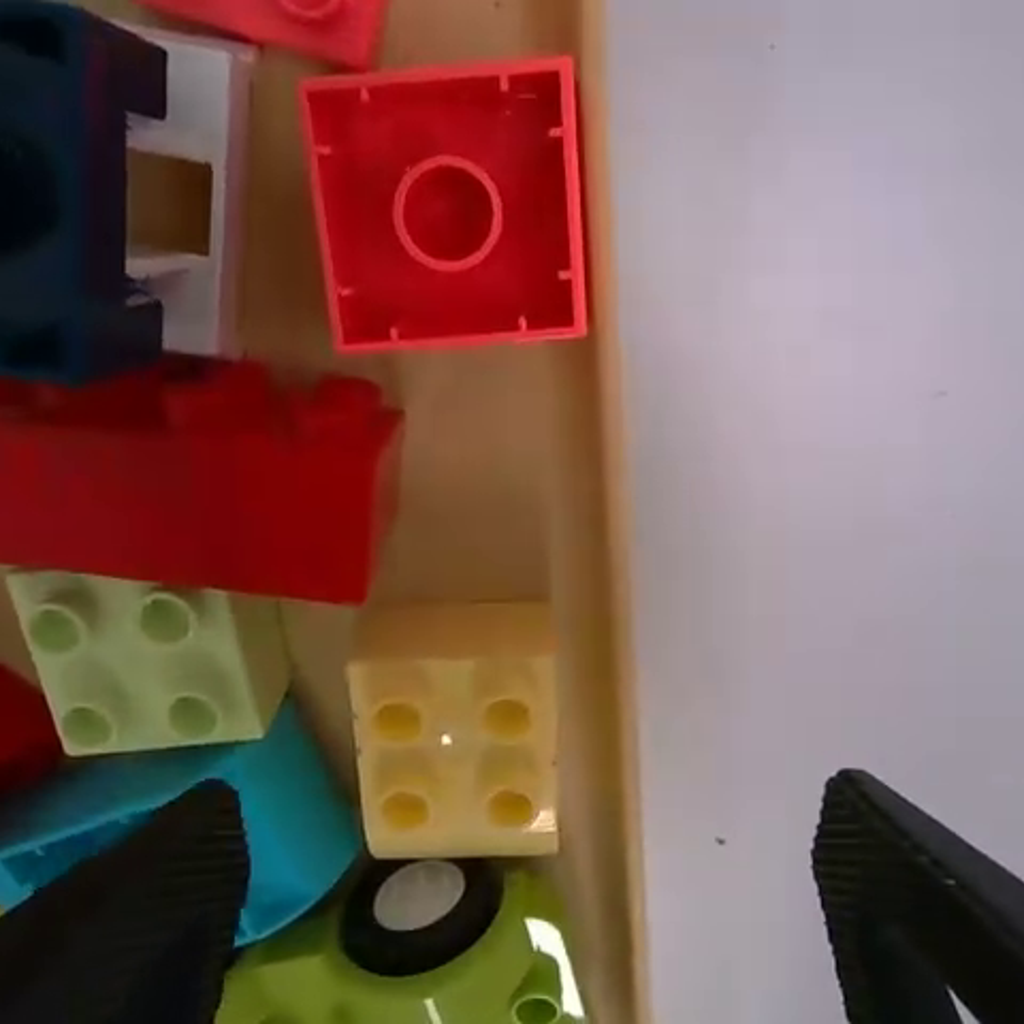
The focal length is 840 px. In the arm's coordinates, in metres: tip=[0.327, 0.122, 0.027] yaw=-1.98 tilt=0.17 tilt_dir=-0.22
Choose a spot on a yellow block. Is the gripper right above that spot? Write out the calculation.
Yellow block: at (453, 737)
Where the gripper would land: (540, 682)
Offset right in the picture ≈ -0.014 m
Offset up in the picture ≈ -0.010 m
Picture right, in the arm's axes = (cos(yaw), sin(yaw)) = (cos(-1.98), sin(-1.98)) = (-0.398, -0.917)
Picture up, in the arm's axes = (-sin(yaw), cos(yaw)) = (0.917, -0.398)
Move = offset right · picture right + offset up · picture up = -0.014 · (-0.398, -0.917) + (-0.010) · (0.917, -0.398) = (-0.004, 0.017) m
Goal = tip + move = (0.327, 0.122) + (-0.004, 0.017) = (0.323, 0.139) m
Length of the move = √((-0.004)² + 0.017²) = 0.017 m
Lined up (within 0.02 m)? 0.017 < 0.02, so yes
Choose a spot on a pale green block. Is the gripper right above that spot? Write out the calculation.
Pale green block: at (150, 662)
Where the gripper would land: (540, 682)
Offset right in the picture ≈ -0.059 m
Offset up in the picture ≈ 0.005 m
Picture right, in the arm's axes = (cos(yaw), sin(yaw)) = (cos(-1.98), sin(-1.98)) = (-0.398, -0.917)
Picture up, in the arm's axes = (-sin(yaw), cos(yaw)) = (0.917, -0.398)
Move = offset right · picture right + offset up · picture up = -0.059 · (-0.398, -0.917) + 0.005 · (0.917, -0.398) = (0.028, 0.052) m
Goal = tip + move = (0.327, 0.122) + (0.028, 0.052) = (0.355, 0.174) m
Length of the move = √(0.028² + 0.052²) = 0.059 m
Lined up (within 0.02 m)? 0.059 ≥ 0.02, so no
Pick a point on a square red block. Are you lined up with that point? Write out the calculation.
Square red block: at (449, 203)
Where the gripper would land: (540, 682)
Offset right in the picture ≈ -0.011 m
Offset up in the picture ≈ 0.068 m
Picture right, in the arm's axes = (cos(yaw), sin(yaw)) = (cos(-1.98), sin(-1.98)) = (-0.398, -0.917)
Picture up, in the arm's axes = (-sin(yaw), cos(yaw)) = (0.917, -0.398)
Move = offset right · picture right + offset up · picture up = -0.011 · (-0.398, -0.917) + 0.068 · (0.917, -0.398) = (0.067, -0.017) m
Goal = tip + move = (0.327, 0.122) + (0.067, -0.017) = (0.394, 0.105) m
Length of the move = √(0.067² + (-0.017)²) = 0.069 m
Lined up (within 0.02 m)? 0.069 ≥ 0.02, so no
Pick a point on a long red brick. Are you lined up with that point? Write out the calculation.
Long red brick: at (118, 481)
Where the gripper would land: (540, 682)
Offset right in the picture ≈ -0.053 m
Offset up in the picture ≈ 0.036 m
Picture right, in the arm's axes = (cos(yaw), sin(yaw)) = (cos(-1.98), sin(-1.98)) = (-0.398, -0.917)
Picture up, in the arm's axes = (-sin(yaw), cos(yaw)) = (0.917, -0.398)
Move = offset right · picture right + offset up · picture up = -0.053 · (-0.398, -0.917) + 0.036 · (0.917, -0.398) = (0.054, 0.034) m
Goal = tip + move = (0.327, 0.122) + (0.054, 0.034) = (0.381, 0.156) m
Length of the move = √(0.054² + 0.034²) = 0.064 m
Lined up (within 0.02 m)? 0.064 ≥ 0.02, so no
